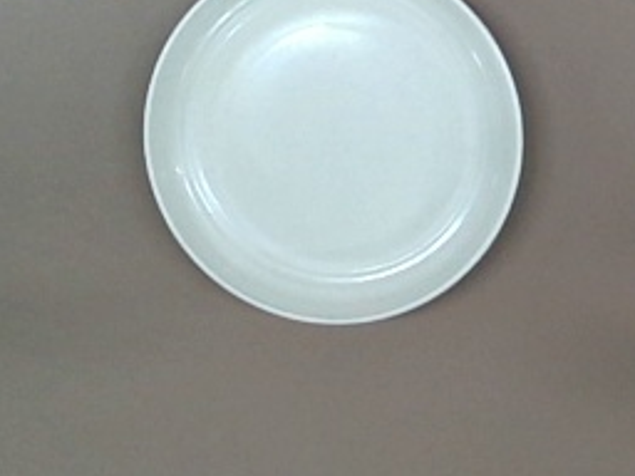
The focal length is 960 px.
* **camera depth of the surface at (100, 241) (centimeters):** 56.5
* **distant one of the surface at (60, 437), the surface at (365, 132):** surface at (60, 437)
* **viewer distance to the surface at (403, 459) (centimeters):** 56.6
